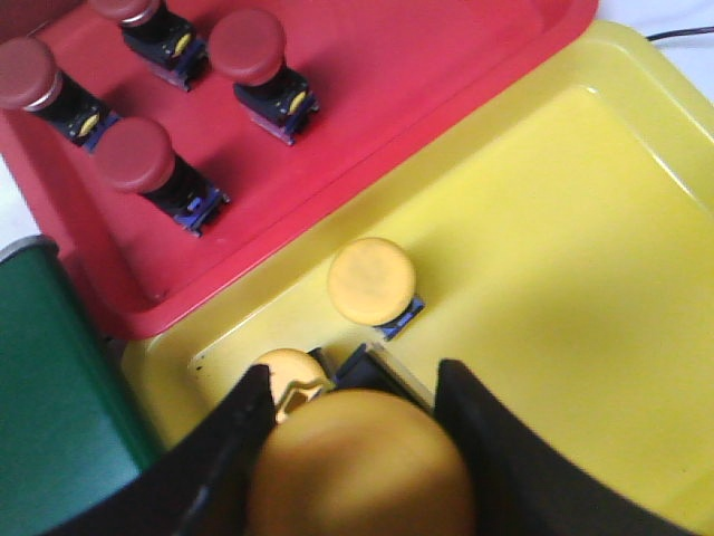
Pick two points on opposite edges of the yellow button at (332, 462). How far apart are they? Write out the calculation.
True span ≈ 3.3 cm
Edges: (258, 462), (463, 462)
Span in the image = 463 − 258 = 205 px
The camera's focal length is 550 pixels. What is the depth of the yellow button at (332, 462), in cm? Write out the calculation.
Depth = focal length × true span ÷ span in the image = 550 × 3.3 ÷ 205 = 8.9 cm
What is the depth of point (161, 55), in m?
0.317
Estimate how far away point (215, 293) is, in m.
0.284
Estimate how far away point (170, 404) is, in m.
0.278
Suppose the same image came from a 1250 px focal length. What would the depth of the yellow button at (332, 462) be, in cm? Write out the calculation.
Depth = focal length × true span ÷ span in the image = 1250 × 3.3 ÷ 205 = 20.1 cm
